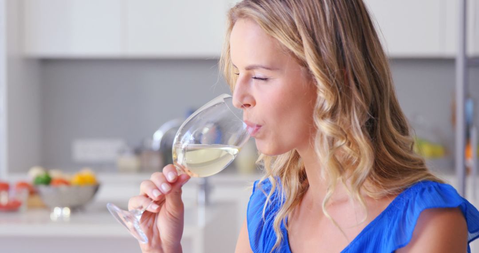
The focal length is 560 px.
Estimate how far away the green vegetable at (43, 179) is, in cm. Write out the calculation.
Edge pixels: (33, 179), (51, 179)
Real size: about 7.9 cm
Size in the image = 51 - 33 = 18 px
Distance = focal length * real size / size in the image = 560 * 7.9 / 18 = 245.8 cm
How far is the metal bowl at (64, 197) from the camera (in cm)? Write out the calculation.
Edge pixels: (36, 188), (100, 186)
Real size: about 26.4 cm
Size in the image = sqrt((100 - 36)^2 + (188 - 186)^2) = 64 px
Distance = focal length * real size / size in the image = 560 * 26.4 / 64 = 231.0 cm
